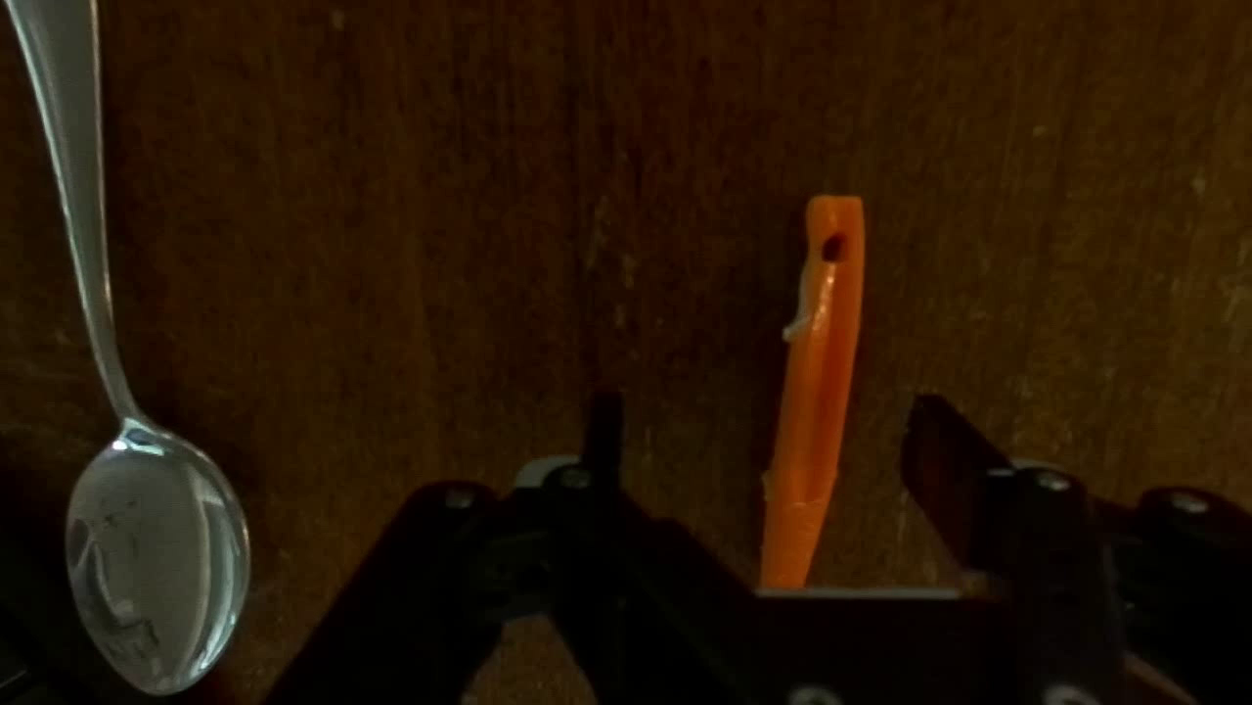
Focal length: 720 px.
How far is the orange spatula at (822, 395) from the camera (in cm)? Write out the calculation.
Physical size ≈ 1.7 cm
Opposite edges: (782, 389), (849, 399)
Size in the image = sqrt((849 - 782)^2 + (399 - 389)^2) = 68 px
Depth = focal length * physical size / size in the image = 720 * 1.7 / 68 = 18.0 cm
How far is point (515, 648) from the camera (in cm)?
20.5
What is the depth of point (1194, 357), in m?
0.188
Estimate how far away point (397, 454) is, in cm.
18.6
